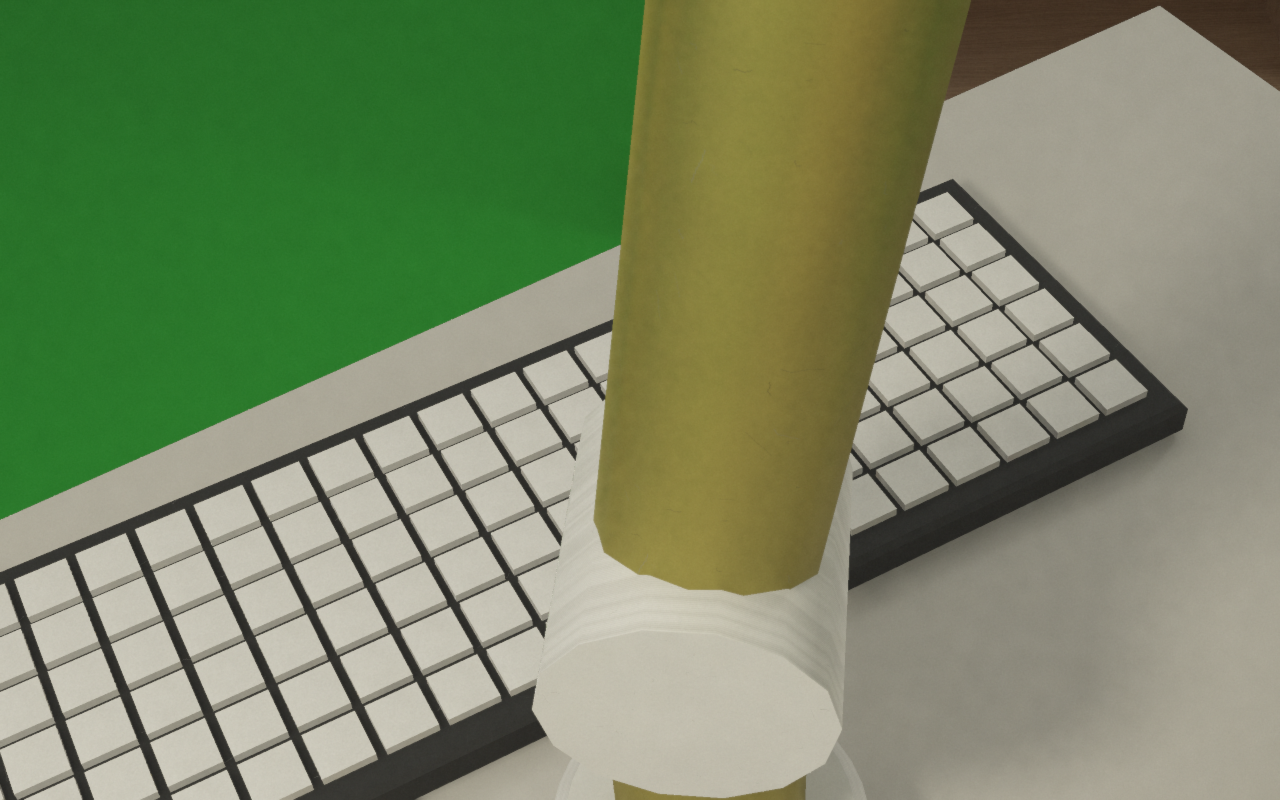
* **the keyboard @ [448, 538] depth value:** 54.0 cm
* **3D distance between the surface at [192, 426] and the keyboard @ [448, 538]:** 115.0 cm
* **extra camera distance the surface at [1082, 73] compared to the surface at [604, 325]:** 10.0 cm
* **depth order the surface at [424, 735] vs the surface at [928, 79] - farther:** The surface at [424, 735]
